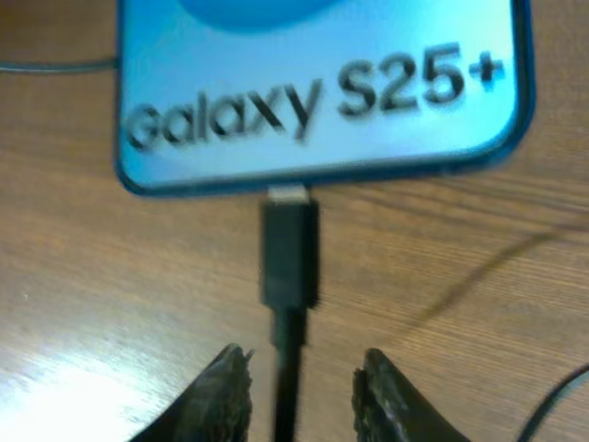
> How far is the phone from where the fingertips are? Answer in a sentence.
It measures 2.5 inches.
